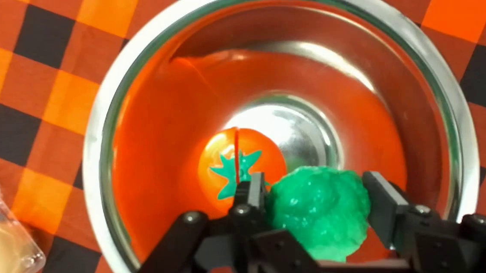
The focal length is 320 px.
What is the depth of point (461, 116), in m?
0.152
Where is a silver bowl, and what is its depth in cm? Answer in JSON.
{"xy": [466, 172], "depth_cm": 15.2}
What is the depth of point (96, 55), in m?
0.243
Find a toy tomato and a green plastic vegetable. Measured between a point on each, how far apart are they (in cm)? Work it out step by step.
Toy tomato: at (247, 161), depth ≈ 21.0 cm
Green plastic vegetable: at (320, 215), depth ≈ 13.4 cm
Gap in the image plane ≈ 3.9 cm
Depth gap = 21.0 - 13.4 = 7.6 cm
Distance = √(gap in the image plane² + depth gap²) = √(3.9² + 7.6²) = 8.5 cm
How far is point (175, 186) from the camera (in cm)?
21.8
